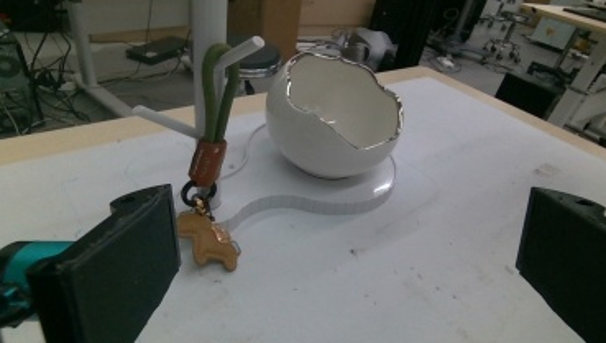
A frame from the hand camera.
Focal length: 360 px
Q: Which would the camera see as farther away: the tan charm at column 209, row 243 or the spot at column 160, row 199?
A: The tan charm at column 209, row 243 sits farther back.
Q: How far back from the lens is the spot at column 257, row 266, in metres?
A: 0.279 metres from the camera.
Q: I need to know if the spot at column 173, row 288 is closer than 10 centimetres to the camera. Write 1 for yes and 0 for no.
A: 0
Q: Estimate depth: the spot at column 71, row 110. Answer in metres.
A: Close to 1.584 metres.
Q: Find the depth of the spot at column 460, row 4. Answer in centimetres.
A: 359.6 centimetres.
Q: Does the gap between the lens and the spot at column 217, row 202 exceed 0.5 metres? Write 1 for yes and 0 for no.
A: 0
